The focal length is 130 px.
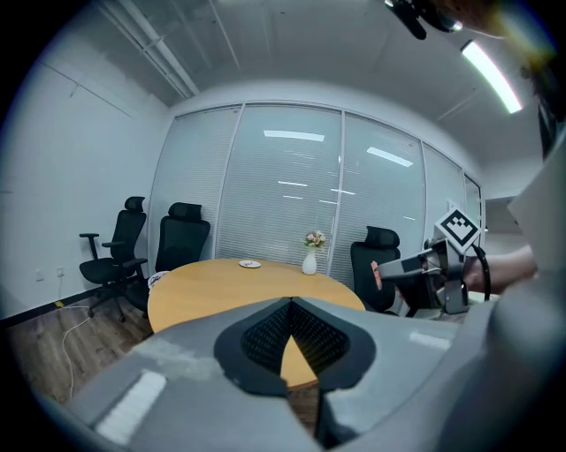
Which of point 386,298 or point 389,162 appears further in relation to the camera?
point 389,162

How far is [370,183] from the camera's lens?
1.13 m

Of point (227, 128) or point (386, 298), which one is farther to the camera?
point (227, 128)

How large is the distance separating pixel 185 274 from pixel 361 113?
7.048 ft

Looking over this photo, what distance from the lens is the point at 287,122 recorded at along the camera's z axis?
1.16 meters

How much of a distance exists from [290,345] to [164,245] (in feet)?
4.33

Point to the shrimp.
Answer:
(376,274)

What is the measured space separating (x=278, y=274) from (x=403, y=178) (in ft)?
5.22

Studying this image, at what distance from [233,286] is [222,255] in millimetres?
733

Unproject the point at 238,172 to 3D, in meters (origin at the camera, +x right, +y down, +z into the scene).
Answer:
(-0.449, -0.525, 1.189)

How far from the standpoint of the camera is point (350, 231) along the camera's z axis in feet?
3.75

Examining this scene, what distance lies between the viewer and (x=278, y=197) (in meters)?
1.18

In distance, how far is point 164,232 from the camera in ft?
3.28

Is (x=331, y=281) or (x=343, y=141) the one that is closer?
(x=331, y=281)

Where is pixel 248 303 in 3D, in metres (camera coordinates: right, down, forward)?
(-0.143, 0.297, 0.465)

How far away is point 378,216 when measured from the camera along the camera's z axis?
113.0cm

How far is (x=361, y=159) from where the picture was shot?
1.13 meters

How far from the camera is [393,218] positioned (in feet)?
3.69
